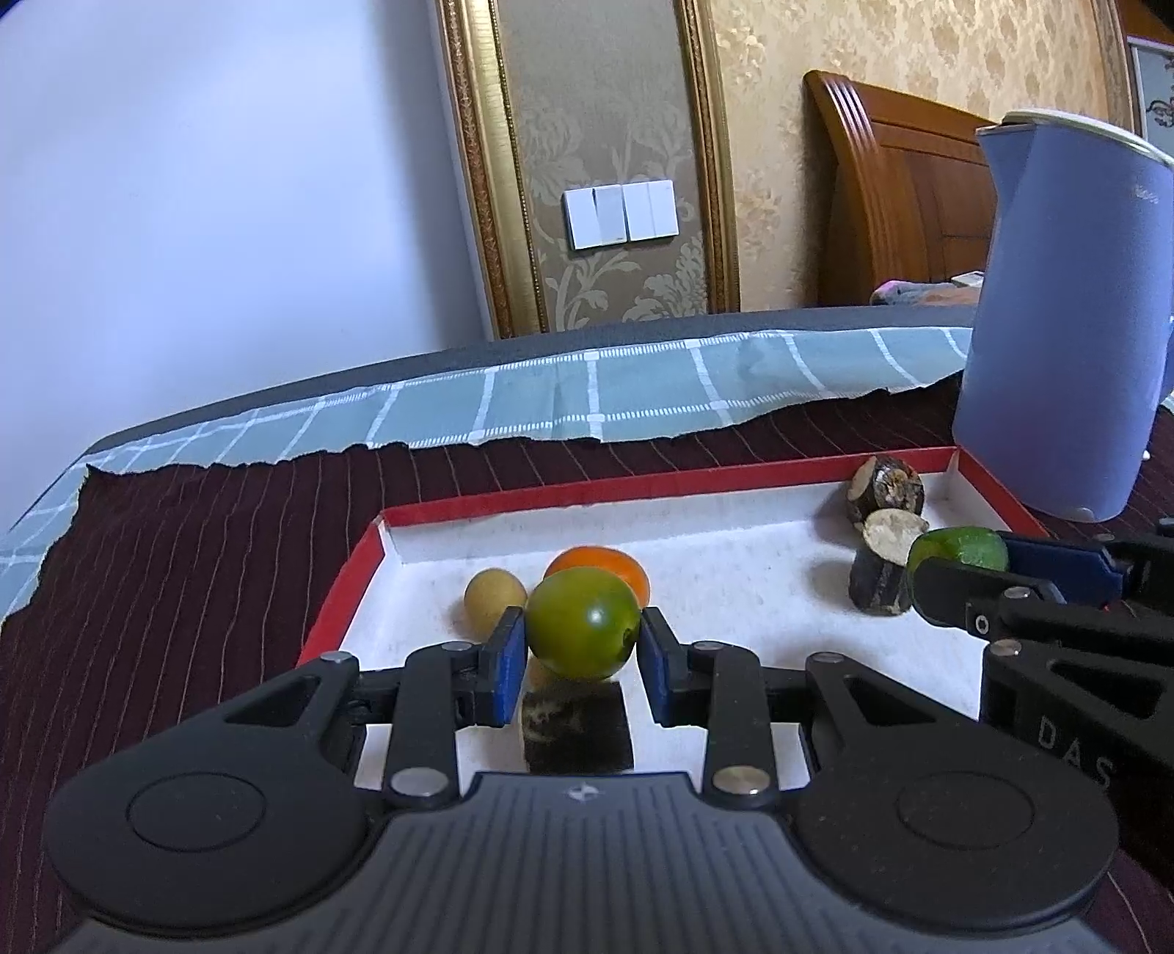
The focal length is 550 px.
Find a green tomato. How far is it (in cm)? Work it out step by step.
Pixel: (580, 614)
Edges: (524, 623), (639, 623)
Apparent span = 639 − 524 = 115 px
Physical span ≈ 3.0 cm
Depth = focal length × physical span / apparent span = 550 × 3.0 / 115 = 14.3 cm
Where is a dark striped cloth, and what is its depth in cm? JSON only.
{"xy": [185, 584], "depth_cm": 28.8}
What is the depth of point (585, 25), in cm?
58.0
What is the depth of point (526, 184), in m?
0.682
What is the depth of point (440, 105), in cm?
64.9
